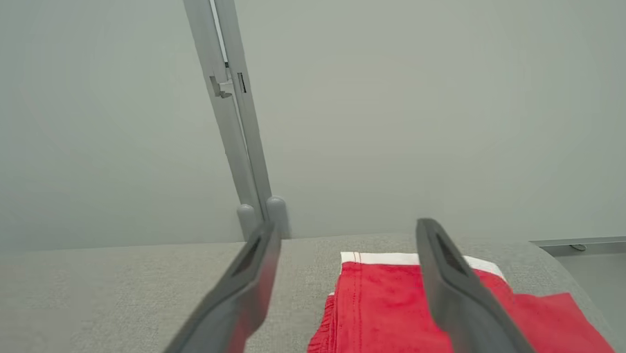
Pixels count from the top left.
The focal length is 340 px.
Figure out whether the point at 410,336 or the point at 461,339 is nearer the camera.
the point at 461,339
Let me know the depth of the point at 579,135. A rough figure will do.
60 centimetres
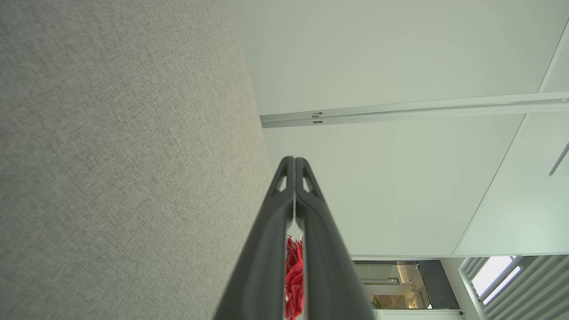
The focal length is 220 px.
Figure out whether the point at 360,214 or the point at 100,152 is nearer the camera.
the point at 100,152
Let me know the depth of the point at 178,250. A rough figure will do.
20 centimetres
